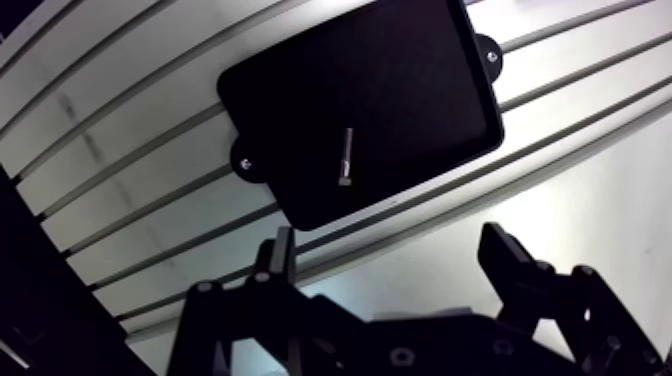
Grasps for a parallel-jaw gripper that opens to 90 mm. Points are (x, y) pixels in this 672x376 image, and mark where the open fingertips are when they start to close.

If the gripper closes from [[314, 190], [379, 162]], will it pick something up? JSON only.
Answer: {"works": true}

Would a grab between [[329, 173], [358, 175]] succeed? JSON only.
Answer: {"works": true}

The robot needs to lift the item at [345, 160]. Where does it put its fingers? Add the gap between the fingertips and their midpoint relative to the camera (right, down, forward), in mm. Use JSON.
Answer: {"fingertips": [[318, 166], [371, 167]], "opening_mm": 43, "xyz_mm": [19, -20, 312]}

